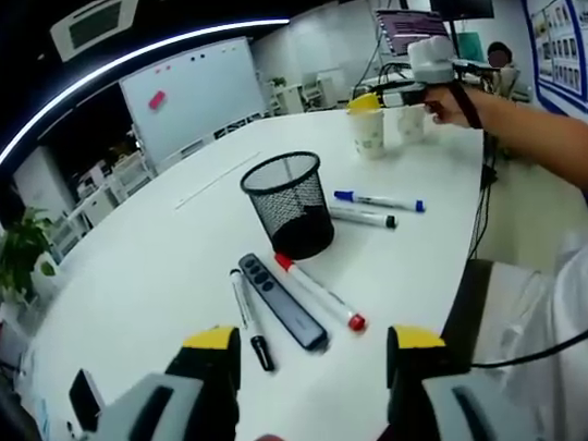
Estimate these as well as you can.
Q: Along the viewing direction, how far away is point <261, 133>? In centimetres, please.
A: 90.1 centimetres
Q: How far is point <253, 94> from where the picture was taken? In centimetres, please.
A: 140.3 centimetres
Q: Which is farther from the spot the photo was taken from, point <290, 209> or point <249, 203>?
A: point <249, 203>
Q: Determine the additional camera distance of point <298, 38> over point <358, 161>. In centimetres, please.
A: 395.2 centimetres
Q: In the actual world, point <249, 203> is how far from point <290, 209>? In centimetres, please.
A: 21.3 centimetres
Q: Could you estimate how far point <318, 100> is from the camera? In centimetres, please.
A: 456.7 centimetres
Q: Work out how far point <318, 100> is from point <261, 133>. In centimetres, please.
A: 436.9 centimetres
